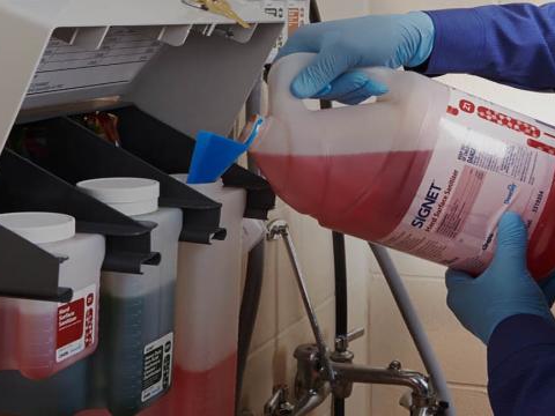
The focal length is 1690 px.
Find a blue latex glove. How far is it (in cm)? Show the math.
Pixel: (357, 53)
Edge pixels: (291, 82), (433, 30)
Size in pixels = √((433 − 291)² + (82 − 30)²) = 151 px
Physical size ≈ 14.1 cm
Depth = focal length × physical size / size in pixels = 1690 × 14.1 / 151 = 157.8 cm
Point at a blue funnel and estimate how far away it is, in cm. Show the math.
Pixel: (216, 155)
Edge pixels: (187, 176), (264, 120)
Size in pixels = √((264 − 187)² + (176 − 120)²) = 95 px
Physical size ≈ 7.7 cm
Depth = focal length × physical size / size in pixels = 1690 × 7.7 / 95 = 137.0 cm
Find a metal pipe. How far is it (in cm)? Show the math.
Pixel: (303, 294)
Edge pixels: (278, 220), (333, 380)
Size in pixels = √((333 − 278)² + (380 − 220)²) = 169 px
Physical size ≈ 20.0 cm
Depth = focal length × physical size / size in pixels = 1690 × 20.0 / 169 = 200.0 cm
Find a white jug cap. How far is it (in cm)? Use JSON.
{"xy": [38, 225], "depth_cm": 124.1}
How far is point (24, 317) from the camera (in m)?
1.247
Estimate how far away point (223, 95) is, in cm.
150.6
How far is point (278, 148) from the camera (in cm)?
144.1
